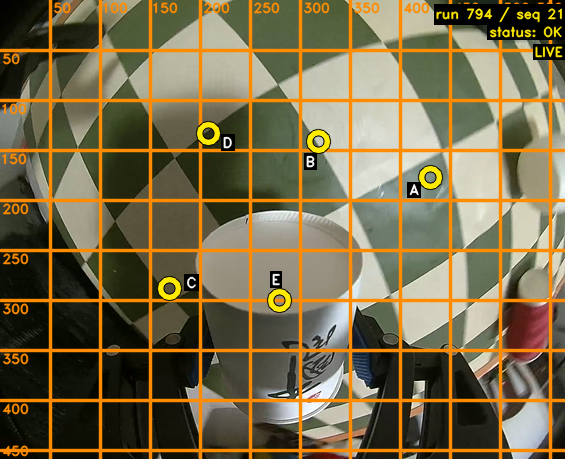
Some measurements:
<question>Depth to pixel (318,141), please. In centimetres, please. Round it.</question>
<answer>11 centimetres.</answer>
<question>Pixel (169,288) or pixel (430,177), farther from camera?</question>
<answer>Pixel (169,288).</answer>
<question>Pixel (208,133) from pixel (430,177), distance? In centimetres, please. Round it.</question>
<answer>14 centimetres.</answer>
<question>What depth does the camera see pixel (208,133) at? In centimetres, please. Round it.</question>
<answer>11 centimetres.</answer>
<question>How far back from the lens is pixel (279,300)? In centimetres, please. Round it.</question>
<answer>6 centimetres.</answer>
